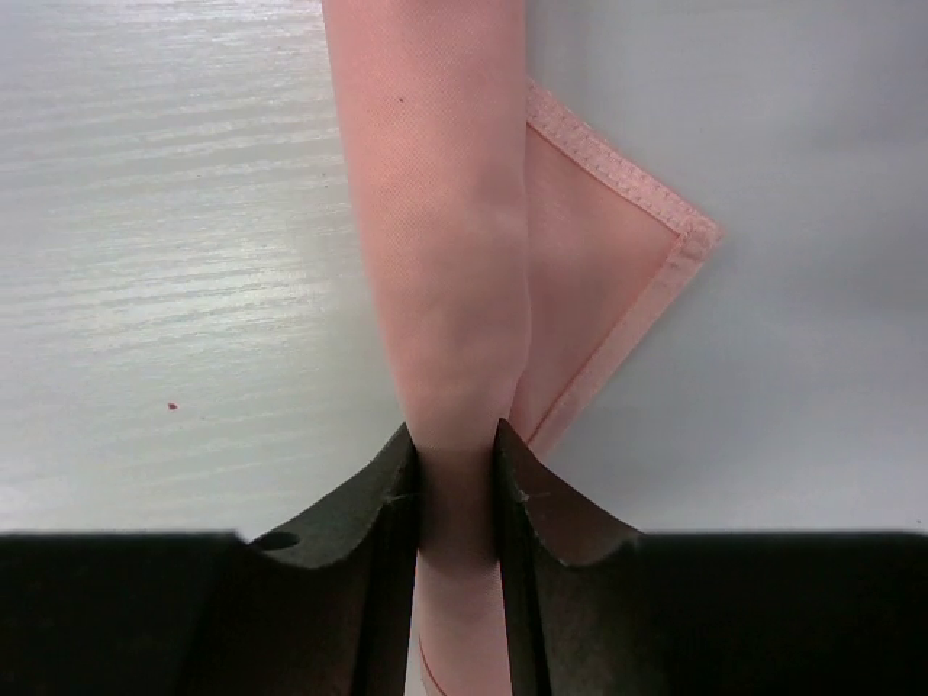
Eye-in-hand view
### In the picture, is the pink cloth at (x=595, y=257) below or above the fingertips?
In the picture, the pink cloth at (x=595, y=257) is above the fingertips.

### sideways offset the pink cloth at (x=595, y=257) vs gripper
My estimate is 3.7 centimetres to the right.

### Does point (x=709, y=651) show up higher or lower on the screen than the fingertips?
Point (x=709, y=651) is lower in the frame.

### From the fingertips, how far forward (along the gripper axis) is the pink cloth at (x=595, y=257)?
Roughly 3.1 centimetres ahead of the tips.

